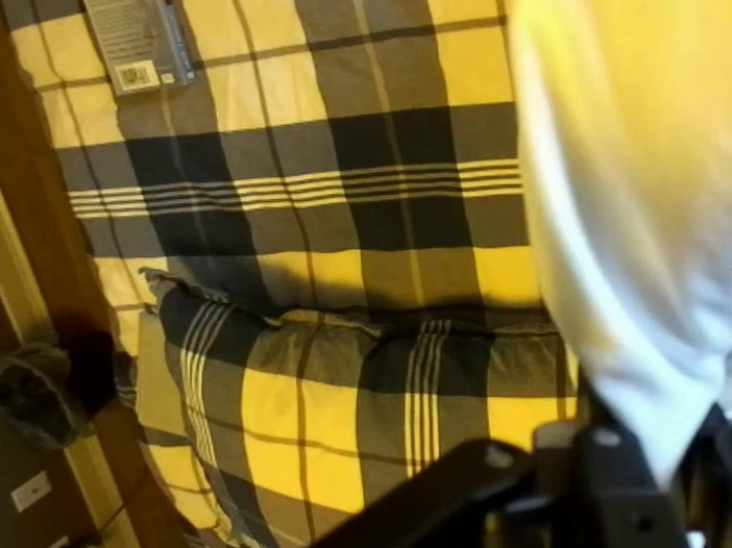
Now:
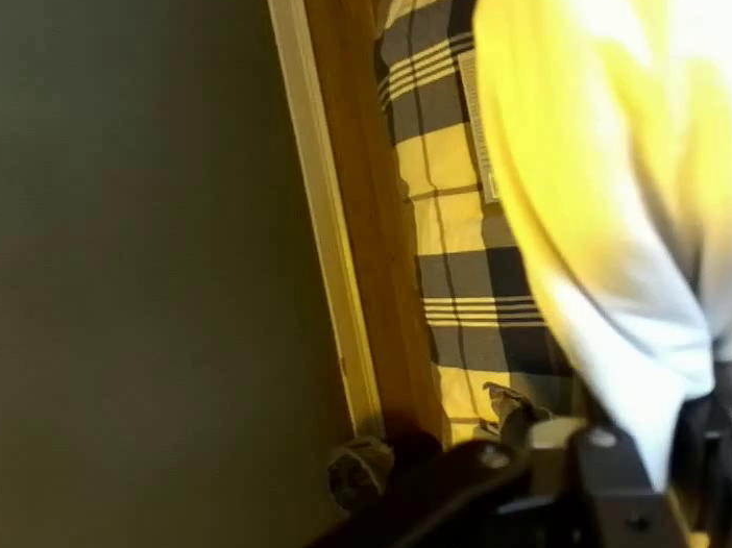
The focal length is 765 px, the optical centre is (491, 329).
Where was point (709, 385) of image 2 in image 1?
moved
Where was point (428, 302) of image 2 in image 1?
[72, 195]
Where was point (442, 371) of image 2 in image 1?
[99, 262]
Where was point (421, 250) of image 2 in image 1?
[57, 142]
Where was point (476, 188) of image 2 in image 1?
[104, 79]
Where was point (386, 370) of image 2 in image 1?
[48, 271]
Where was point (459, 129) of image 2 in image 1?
[77, 19]
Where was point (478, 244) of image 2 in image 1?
[116, 135]
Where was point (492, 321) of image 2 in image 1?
[142, 209]
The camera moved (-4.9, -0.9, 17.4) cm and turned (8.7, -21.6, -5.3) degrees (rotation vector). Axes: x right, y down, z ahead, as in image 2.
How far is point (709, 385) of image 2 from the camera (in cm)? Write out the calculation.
Same point in image 1: it moved, so can't triangulate
Depth ≈ 14.8 cm
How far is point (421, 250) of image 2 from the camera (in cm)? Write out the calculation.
Same point in image 1: (57, 142)
Lens distortion: small
Without the rotation = (57, 142) rotated by (-8.7, 21.6, 5.3) degrees = (401, 256)
Disparity in x = 401 - 421 = -20 px
Pixels from centre = 401 - 491 = -90 px
Depth = (focal length · move right - pixels from centre · move ahead) / disparity = (765 · (-4.9) - (-90) · 17.4) / (-20) = (-3748.5 - (-1566)) / (-20) = -2182.5 / (-20) = 109.1 cm
